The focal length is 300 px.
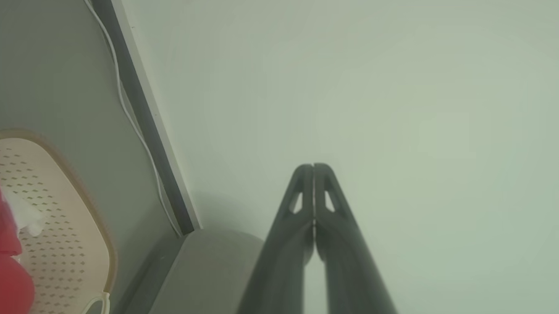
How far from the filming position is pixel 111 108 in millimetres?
740

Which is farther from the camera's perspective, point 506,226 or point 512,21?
point 506,226

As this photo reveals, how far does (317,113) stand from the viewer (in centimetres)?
74.4

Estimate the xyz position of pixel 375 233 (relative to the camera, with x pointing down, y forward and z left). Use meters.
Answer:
(0.239, 0.913, -0.301)

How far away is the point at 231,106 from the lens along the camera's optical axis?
775 mm

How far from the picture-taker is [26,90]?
0.54 meters

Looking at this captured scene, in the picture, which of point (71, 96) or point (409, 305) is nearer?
point (71, 96)

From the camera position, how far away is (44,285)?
50.1cm

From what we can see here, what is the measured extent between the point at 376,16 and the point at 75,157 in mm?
671

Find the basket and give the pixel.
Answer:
(86, 236)

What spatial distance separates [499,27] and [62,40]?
2.889ft

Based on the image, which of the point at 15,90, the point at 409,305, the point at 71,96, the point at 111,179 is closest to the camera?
the point at 15,90

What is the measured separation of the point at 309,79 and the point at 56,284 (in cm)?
60.0

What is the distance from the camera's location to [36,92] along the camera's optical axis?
0.56 m

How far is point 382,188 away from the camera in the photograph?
825 mm

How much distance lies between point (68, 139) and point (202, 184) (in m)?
0.37

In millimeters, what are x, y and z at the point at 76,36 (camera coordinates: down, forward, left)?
(-246, 645, 409)

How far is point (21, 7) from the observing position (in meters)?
0.53
